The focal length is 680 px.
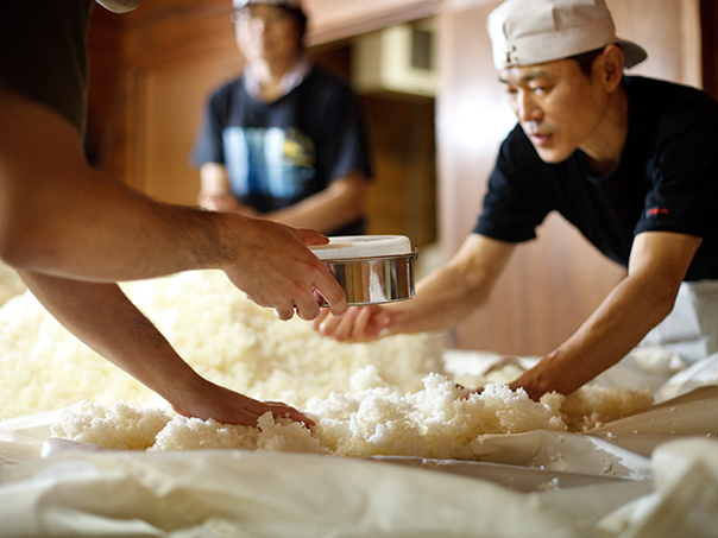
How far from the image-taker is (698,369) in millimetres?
1327

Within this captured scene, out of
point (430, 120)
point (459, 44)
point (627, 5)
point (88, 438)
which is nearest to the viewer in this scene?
point (88, 438)

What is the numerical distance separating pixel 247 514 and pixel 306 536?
2.2 inches

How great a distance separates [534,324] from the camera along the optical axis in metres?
2.36

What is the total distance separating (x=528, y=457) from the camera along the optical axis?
842 mm

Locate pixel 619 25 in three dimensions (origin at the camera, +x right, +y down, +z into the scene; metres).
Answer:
(0.76, -0.71, 1.99)

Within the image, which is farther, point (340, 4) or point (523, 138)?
point (340, 4)

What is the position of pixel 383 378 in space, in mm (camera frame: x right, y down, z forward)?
(46, 206, 1284)

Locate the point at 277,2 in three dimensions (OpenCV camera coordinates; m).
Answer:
(-0.28, -0.90, 2.31)

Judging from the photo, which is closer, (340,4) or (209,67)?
(340,4)

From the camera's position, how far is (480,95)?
2466 mm

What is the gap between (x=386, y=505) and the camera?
0.57 metres

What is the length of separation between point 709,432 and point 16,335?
115cm

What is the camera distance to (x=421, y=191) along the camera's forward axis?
15.4 ft

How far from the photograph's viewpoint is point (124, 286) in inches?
55.4

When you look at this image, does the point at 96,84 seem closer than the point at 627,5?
No

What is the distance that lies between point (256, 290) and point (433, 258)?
3407 mm

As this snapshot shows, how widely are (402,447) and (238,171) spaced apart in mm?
1953

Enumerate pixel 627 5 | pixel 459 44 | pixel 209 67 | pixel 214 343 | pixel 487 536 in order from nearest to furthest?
pixel 487 536 → pixel 214 343 → pixel 627 5 → pixel 459 44 → pixel 209 67

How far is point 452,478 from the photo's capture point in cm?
60

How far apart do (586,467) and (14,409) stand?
915 millimetres

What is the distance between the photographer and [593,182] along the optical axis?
1292mm

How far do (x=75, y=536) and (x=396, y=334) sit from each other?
2.86 feet
